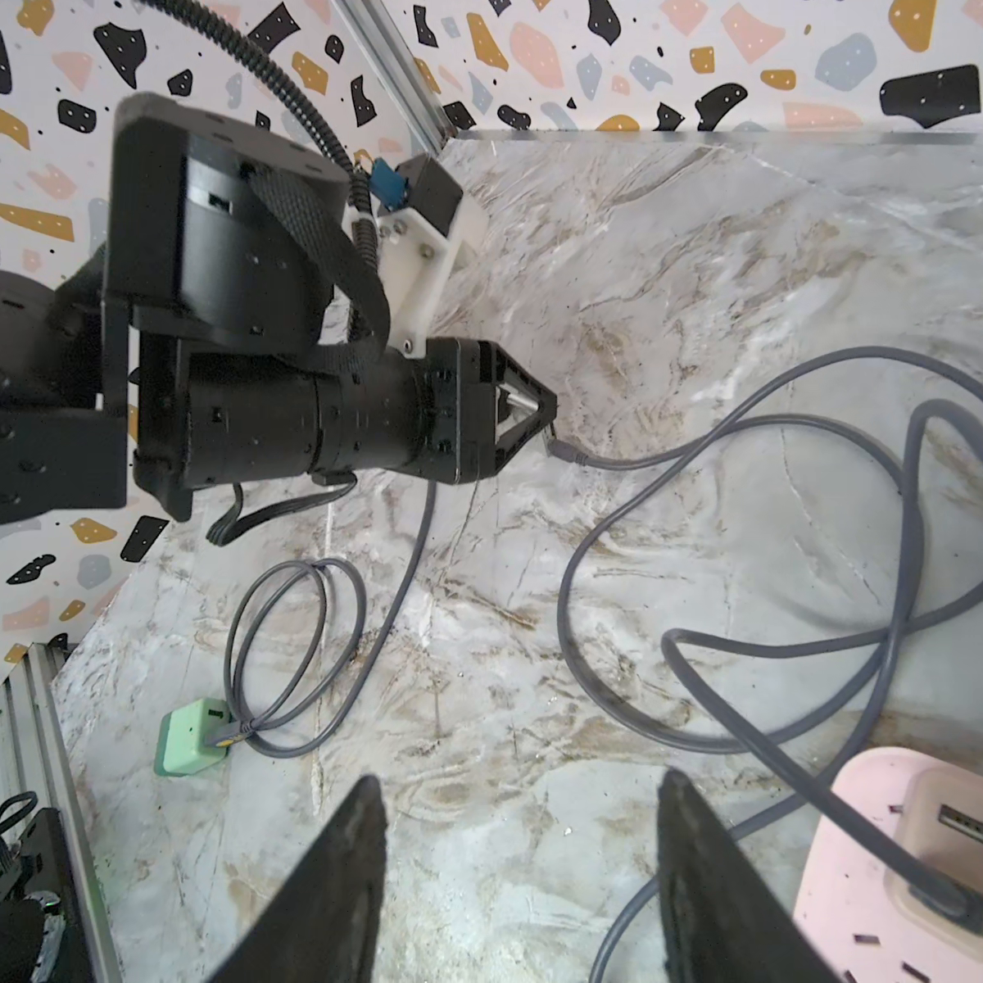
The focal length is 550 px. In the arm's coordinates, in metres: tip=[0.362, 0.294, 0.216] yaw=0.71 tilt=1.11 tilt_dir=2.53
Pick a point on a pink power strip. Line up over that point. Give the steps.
Pink power strip: pixel (873, 947)
Where the gripper would land: (725, 853)
Offset right in the picture ≈ 0.048 m
Offset up in the picture ≈ -0.027 m
Picture right, in the arm's axes = (cos(yaw), sin(yaw)) = (cos(0.71), sin(0.71)) = (0.758, 0.652)
Picture up, in the arm's axes = (-sin(yaw), cos(yaw)) = (-0.652, 0.758)
Move = offset right × picture right + offset up × picture up = 0.048 × (0.758, 0.652) + (-0.027) × (-0.652, 0.758) = (0.054, 0.011) m
Target = tip + move = (0.362, 0.294) + (0.054, 0.011) = (0.416, 0.305) m
Length of the move = √(0.054² + 0.011²) = 0.055 m
Lined up already (within 0.02 m)? 0.055 ≥ 0.02, so no
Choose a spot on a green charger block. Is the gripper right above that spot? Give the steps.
Green charger block: pixel (185, 755)
Where the gripper would land: (725, 853)
Offset right in the picture ≈ -0.350 m
Offset up in the picture ≈ 0.057 m
Picture right, in the arm's axes = (cos(yaw), sin(yaw)) = (cos(0.71), sin(0.71)) = (0.758, 0.652)
Picture up, in the arm's axes = (-sin(yaw), cos(yaw)) = (-0.652, 0.758)
Move = offset right × picture right + offset up × picture up = -0.350 × (0.758, 0.652) + 0.057 × (-0.652, 0.758) = (-0.302, -0.185) m
Target = tip + move = (0.362, 0.294) + (-0.302, -0.185) = (0.060, 0.109) m
Length of the move = √((-0.302)² + (-0.185)²) = 0.354 m
Lined up (within 0.02 m)? 0.354 ≥ 0.02, so no
